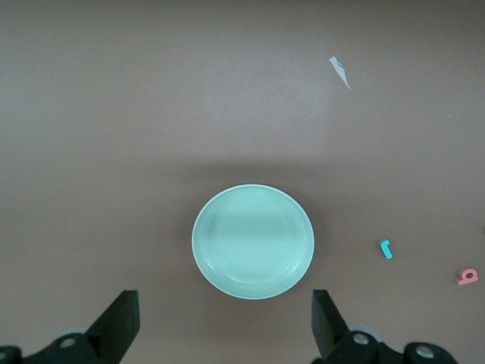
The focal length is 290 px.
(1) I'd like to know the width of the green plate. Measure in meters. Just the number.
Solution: 0.197
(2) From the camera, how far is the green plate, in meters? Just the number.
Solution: 0.497
